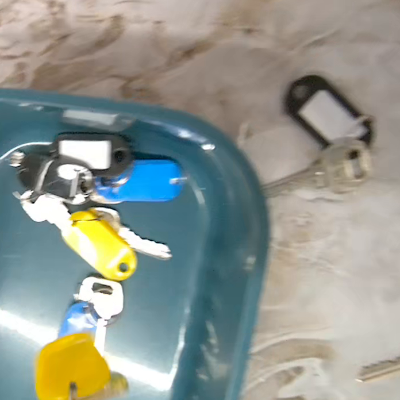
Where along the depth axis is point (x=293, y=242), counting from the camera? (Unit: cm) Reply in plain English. Looking through the camera, point (x=293, y=242) is about 23.9 cm away.
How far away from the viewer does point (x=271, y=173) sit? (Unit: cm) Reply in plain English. Point (x=271, y=173) appears at a camera distance of 23.5 cm.
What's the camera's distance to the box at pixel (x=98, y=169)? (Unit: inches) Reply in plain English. The camera sees the box at pixel (x=98, y=169) at a depth of 8.2 in.
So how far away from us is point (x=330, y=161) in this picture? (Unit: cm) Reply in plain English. From where the picture was taken, point (x=330, y=161) is about 23.4 cm away.
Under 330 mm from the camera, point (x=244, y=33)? Yes.
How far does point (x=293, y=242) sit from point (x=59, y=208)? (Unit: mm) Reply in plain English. The direct distance between point (x=59, y=208) and point (x=293, y=242) works out to 131 mm.
